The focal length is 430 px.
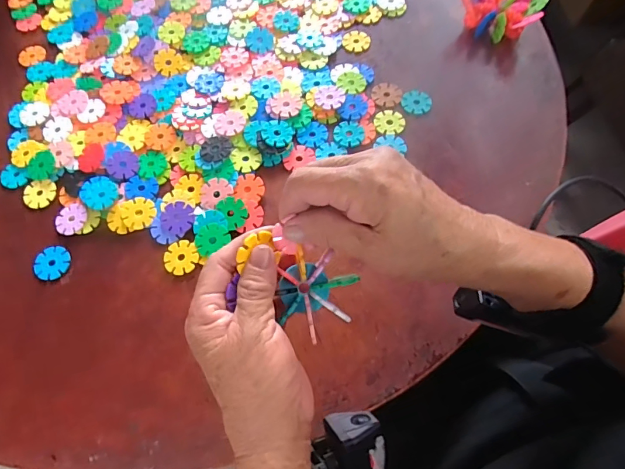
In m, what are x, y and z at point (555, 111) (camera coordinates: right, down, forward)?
(0.241, -0.123, 0.449)

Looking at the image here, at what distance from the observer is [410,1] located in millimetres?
524

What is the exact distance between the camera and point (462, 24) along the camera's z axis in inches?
19.70

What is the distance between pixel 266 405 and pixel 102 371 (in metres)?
0.191

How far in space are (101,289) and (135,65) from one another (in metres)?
0.256

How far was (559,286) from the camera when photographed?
0.770 ft

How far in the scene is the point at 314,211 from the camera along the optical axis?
24.8 centimetres

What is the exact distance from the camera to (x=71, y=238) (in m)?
0.390

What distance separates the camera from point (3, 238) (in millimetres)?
393

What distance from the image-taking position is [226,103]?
1.470 ft

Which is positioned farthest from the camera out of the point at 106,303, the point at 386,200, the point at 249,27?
the point at 249,27

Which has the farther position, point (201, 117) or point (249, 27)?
point (249, 27)

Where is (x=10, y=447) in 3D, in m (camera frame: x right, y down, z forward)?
(-0.229, 0.162, 0.313)

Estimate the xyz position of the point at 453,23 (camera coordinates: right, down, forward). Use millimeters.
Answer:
(159, -240, 505)

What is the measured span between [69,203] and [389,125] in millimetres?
324

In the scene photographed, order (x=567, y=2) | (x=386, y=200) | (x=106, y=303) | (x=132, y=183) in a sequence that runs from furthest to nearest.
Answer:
1. (x=567, y=2)
2. (x=132, y=183)
3. (x=106, y=303)
4. (x=386, y=200)

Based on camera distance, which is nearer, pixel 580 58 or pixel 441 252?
pixel 441 252

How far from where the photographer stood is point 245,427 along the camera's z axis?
221 mm

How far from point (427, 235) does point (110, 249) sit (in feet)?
0.962

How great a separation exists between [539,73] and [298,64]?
25.3cm

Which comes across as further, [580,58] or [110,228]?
[580,58]

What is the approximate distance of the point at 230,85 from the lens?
1.508ft

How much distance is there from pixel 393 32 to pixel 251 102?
0.188 m
